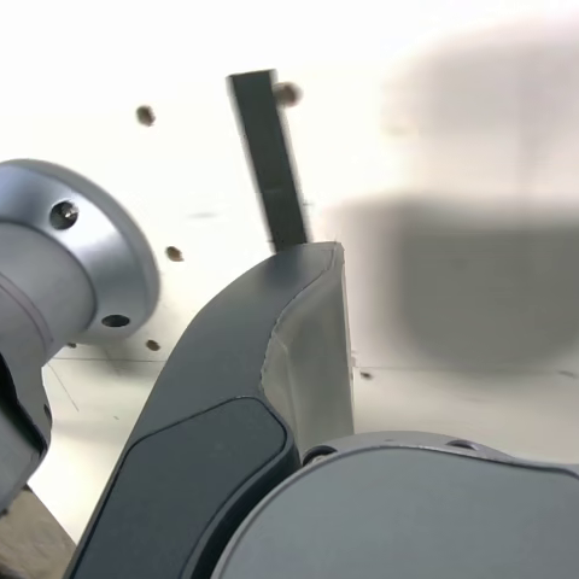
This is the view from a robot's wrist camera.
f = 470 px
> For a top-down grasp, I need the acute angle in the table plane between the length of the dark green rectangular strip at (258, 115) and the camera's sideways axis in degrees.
77
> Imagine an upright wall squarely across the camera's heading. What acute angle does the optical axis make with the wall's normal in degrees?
52
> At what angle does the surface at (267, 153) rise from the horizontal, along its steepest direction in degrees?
1
